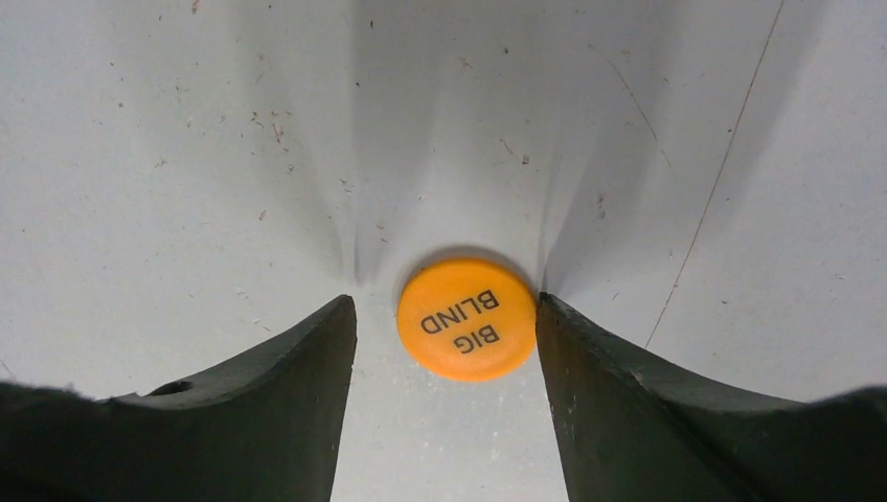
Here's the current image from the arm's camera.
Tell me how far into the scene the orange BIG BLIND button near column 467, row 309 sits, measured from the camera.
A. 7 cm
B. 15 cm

B. 15 cm

